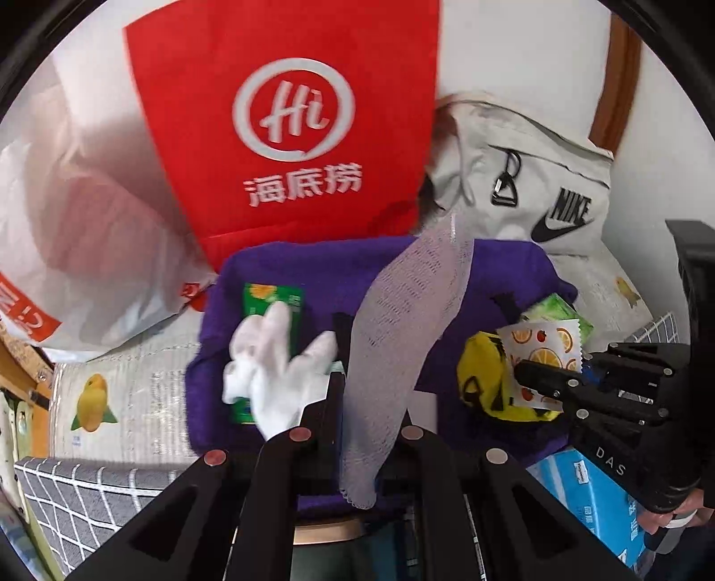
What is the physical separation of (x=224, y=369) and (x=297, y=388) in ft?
0.20

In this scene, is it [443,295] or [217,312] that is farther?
[217,312]

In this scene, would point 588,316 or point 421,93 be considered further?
point 588,316

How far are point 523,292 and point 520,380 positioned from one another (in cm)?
13.8

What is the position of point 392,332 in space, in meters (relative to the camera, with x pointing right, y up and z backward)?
(0.011, -0.006, -0.078)

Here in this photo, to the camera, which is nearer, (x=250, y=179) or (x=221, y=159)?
(x=221, y=159)

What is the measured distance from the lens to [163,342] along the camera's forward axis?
0.22 metres

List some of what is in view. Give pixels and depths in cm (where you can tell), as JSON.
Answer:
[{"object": "red paper bag", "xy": [286, 125], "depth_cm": 16.2}, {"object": "yellow bag", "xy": [483, 375], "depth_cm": 17.9}, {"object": "blue box", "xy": [589, 496]}, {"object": "white cloth", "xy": [277, 366], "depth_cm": 16.1}, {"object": "purple fleece towel", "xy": [312, 267], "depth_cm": 24.7}, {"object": "green packet", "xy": [272, 299]}]

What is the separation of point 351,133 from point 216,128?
103mm

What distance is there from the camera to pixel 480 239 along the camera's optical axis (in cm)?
25.8

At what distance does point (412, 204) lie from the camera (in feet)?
0.83

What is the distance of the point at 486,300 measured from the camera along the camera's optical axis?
251 millimetres

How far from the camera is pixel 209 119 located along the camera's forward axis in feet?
0.46

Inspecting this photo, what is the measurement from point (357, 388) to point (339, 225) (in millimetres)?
200

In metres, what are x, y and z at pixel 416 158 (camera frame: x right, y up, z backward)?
(0.056, 0.133, -0.209)

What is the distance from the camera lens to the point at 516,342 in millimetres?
176

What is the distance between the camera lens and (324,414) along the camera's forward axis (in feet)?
0.29

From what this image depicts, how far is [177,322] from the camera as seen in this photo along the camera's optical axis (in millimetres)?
235
